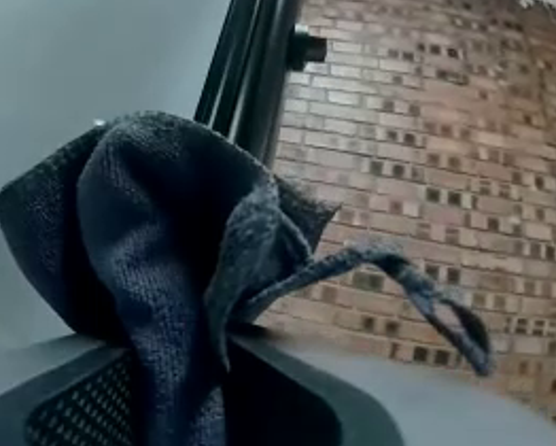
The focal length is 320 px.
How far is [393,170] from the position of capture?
974 millimetres

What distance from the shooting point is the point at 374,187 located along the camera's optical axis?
3.174ft

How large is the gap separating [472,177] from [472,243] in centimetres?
19.8

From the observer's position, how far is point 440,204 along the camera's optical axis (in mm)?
952

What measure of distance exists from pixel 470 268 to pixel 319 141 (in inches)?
22.75

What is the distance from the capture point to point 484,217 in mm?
941

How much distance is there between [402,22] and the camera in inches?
42.55

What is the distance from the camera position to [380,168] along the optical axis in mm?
976

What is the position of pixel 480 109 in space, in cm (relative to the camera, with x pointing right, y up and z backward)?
(69.7, 35.1, -100.7)

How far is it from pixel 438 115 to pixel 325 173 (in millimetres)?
429

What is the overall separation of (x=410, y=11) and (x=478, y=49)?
0.291m

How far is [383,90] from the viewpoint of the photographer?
102.6cm

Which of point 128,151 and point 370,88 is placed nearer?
point 128,151

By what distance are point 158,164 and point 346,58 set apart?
114.4 centimetres

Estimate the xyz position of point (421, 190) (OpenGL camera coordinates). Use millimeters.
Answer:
(429, 89, -962)

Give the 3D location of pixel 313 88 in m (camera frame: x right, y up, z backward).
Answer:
(0.130, 0.443, -1.031)

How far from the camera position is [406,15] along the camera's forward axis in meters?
1.087

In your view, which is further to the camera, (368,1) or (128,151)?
(368,1)

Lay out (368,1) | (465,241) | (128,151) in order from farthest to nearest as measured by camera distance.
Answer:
1. (368,1)
2. (465,241)
3. (128,151)

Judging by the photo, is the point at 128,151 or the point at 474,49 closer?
the point at 128,151

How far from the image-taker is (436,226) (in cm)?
94.0

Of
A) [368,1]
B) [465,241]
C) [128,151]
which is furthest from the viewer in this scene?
[368,1]

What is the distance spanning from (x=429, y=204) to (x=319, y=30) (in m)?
0.716
